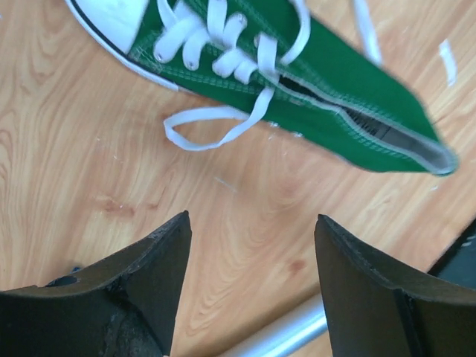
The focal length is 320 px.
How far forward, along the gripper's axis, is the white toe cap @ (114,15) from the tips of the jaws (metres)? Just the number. 0.111
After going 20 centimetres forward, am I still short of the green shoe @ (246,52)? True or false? False
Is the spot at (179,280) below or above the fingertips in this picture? Below
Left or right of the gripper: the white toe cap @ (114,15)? left
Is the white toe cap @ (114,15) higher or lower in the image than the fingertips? Higher
